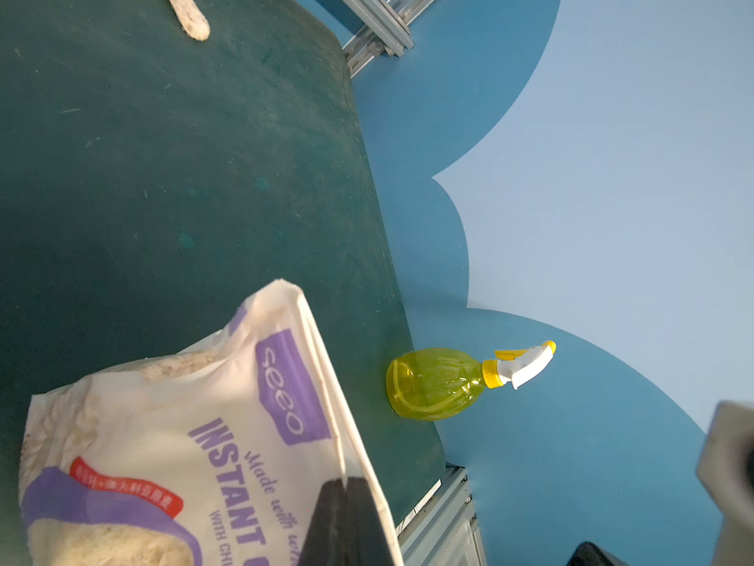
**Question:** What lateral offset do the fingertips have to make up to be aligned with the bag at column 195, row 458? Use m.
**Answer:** 0.055 left

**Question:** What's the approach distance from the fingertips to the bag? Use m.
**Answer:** 0.016

